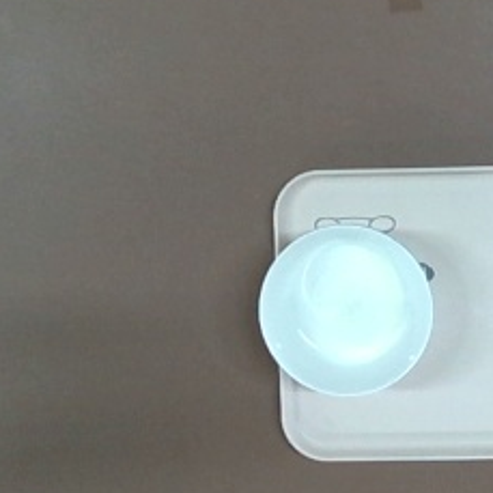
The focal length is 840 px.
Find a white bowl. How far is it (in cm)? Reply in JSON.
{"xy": [345, 308], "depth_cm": 61.1}
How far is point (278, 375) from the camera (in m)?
0.64
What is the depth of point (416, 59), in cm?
60.7
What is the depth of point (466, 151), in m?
0.61
